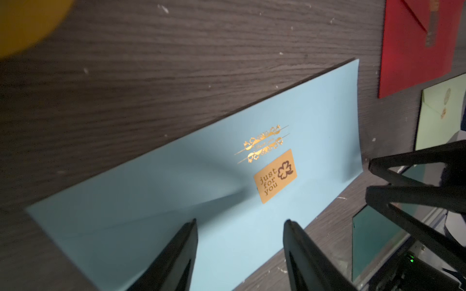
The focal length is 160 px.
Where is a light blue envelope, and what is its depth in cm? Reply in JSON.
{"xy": [110, 220], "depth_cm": 7.4}
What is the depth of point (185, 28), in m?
0.07
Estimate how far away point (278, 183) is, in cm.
12.1
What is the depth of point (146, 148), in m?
0.08
